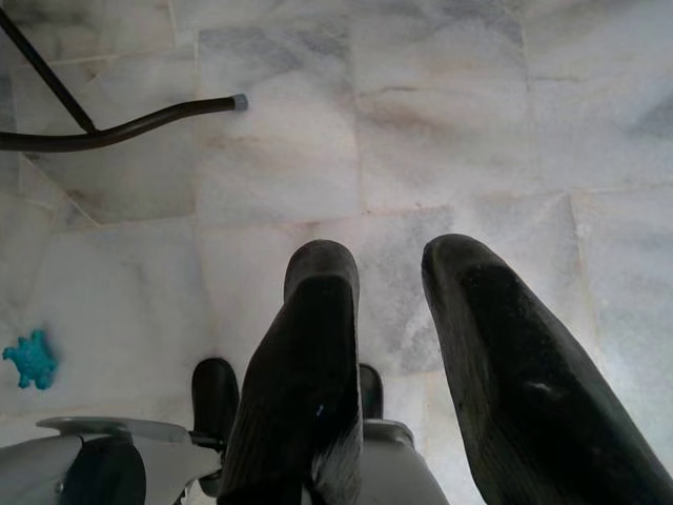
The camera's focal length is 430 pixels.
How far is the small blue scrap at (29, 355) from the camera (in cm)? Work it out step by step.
Real size ≈ 9.0 cm
Edges: (21, 337), (45, 389)
Size in pixels = √((45 - 21)² + (389 - 337)²) = 57 px
Depth = focal length × real size / size in pixels = 430 × 9.0 / 57 = 67.9 cm
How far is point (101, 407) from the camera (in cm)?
65.0
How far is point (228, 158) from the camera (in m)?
0.69
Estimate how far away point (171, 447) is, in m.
0.42
